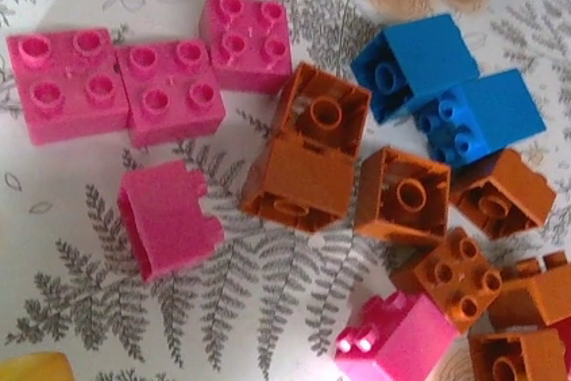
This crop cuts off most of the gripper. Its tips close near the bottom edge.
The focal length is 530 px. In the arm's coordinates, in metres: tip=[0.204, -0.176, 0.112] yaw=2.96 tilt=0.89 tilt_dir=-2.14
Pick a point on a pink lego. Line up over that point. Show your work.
Pink lego: at (388, 356)
Spot straight below the gripper: (208, 375)
Offset right in the image: about 0.051 m
Offset up in the image: about 0.005 m
Image right, in the arm's axes = (cos(yaw), sin(yaw)) = (cos(2.96), sin(2.96)) = (-0.984, 0.181)
Image up, in the arm's axes = (-sin(yaw), cos(yaw)) = (-0.181, -0.984)
Move = offset right * image right + offset up * image up = 0.051 * (-0.984, 0.181) + 0.005 * (-0.181, -0.984) = (-0.051, 0.004) m
Goal = tip + move = (0.204, -0.176) + (-0.051, 0.004) = (0.153, -0.172) m
Length of the move = sqrt((-0.051)^2 + 0.004^2) = 0.051 m
Already lined up (within 0.02 m)? 0.051 >= 0.02, so no
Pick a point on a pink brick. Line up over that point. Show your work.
Pink brick: at (243, 31)
Spot straight below the gripper: (208, 375)
Offset right in the image: about 0.001 m
Offset up in the image: about 0.122 m
Image right, in the arm's axes = (cos(yaw), sin(yaw)) = (cos(2.96), sin(2.96)) = (-0.984, 0.181)
Image up, in the arm's axes = (-sin(yaw), cos(yaw)) = (-0.181, -0.984)
Move = offset right * image right + offset up * image up = 0.001 * (-0.984, 0.181) + 0.122 * (-0.181, -0.984) = (-0.023, -0.120) m
Goal = tip + move = (0.204, -0.176) + (-0.023, -0.120) = (0.181, -0.296) m
Length of the move = sqrt((-0.023)^2 + (-0.120)^2) = 0.122 m
Already lined up (within 0.02 m)? 0.122 >= 0.02, so no
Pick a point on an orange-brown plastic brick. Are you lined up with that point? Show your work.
Orange-brown plastic brick: at (520, 366)
Spot straight below the gripper: (208, 375)
Offset right in the image: about 0.115 m
Offset up in the image: about 0.002 m
Image right, in the arm's axes = (cos(yaw), sin(yaw)) = (cos(2.96), sin(2.96)) = (-0.984, 0.181)
Image up, in the arm's axes = (-sin(yaw), cos(yaw)) = (-0.181, -0.984)
Move = offset right * image right + offset up * image up = 0.115 * (-0.984, 0.181) + 0.002 * (-0.181, -0.984) = (-0.114, 0.019) m
Goal = tip + move = (0.204, -0.176) + (-0.114, 0.019) = (0.090, -0.157) m
Length of the move = sqrt((-0.114)^2 + 0.019^2) = 0.116 m
Lined up (within 0.02 m)? 0.116 >= 0.02, so no
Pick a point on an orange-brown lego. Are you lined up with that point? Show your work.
Orange-brown lego: at (402, 207)
Spot straight below the gripper: (208, 375)
Offset right in the image: about 0.066 m
Offset up in the image: about 0.060 m
Image right, in the arm's axes = (cos(yaw), sin(yaw)) = (cos(2.96), sin(2.96)) = (-0.984, 0.181)
Image up, in the arm's axes = (-sin(yaw), cos(yaw)) = (-0.181, -0.984)
Move = offset right * image right + offset up * image up = 0.066 * (-0.984, 0.181) + 0.060 * (-0.181, -0.984) = (-0.076, -0.047) m
Goal = tip + move = (0.204, -0.176) + (-0.076, -0.047) = (0.128, -0.223) m
Length of the move = sqrt((-0.076)^2 + (-0.047)^2) = 0.089 m
Lined up (within 0.02 m)? 0.089 >= 0.02, so no
